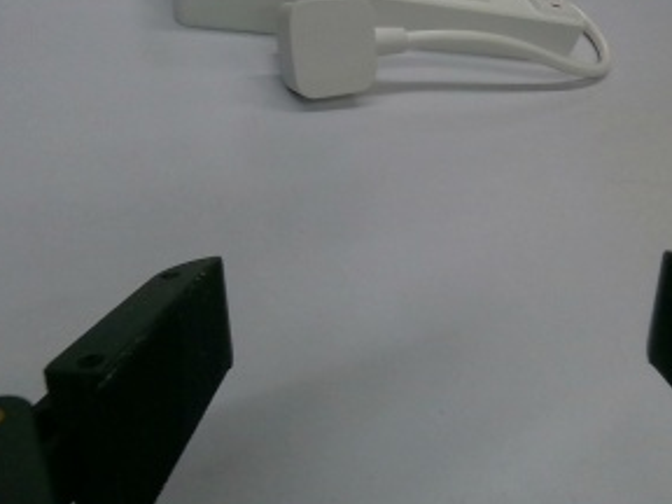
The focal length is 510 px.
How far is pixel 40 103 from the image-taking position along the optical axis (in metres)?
0.179

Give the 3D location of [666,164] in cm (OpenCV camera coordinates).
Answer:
(16.9, -4.5, 24.2)

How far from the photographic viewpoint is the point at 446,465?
12.8 centimetres

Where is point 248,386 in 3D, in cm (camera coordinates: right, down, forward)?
(-2.2, 3.4, 13.2)

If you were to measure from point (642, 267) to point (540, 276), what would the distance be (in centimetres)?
5.1

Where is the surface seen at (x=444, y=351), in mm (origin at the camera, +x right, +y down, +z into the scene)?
(33, 30, 149)

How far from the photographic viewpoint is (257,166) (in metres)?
0.180

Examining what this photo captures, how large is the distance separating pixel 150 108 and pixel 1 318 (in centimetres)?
9.0

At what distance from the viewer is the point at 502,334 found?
0.156 metres

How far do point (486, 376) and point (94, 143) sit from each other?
14.4cm

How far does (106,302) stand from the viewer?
13.9cm

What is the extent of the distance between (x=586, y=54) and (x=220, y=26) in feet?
0.715

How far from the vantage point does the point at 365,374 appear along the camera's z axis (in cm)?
13.9

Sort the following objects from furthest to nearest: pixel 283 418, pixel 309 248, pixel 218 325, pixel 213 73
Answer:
pixel 213 73 > pixel 309 248 > pixel 283 418 > pixel 218 325

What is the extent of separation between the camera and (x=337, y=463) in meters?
0.123

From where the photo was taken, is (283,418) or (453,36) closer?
(283,418)

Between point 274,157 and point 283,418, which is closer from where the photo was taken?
point 283,418

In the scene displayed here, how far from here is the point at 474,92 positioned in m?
0.243

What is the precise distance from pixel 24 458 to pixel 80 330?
8.3cm

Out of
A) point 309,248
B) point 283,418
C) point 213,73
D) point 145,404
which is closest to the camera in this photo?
point 145,404

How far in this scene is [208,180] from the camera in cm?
17.2

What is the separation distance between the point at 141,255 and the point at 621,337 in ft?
0.514

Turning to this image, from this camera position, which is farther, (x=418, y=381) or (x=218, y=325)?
(x=418, y=381)
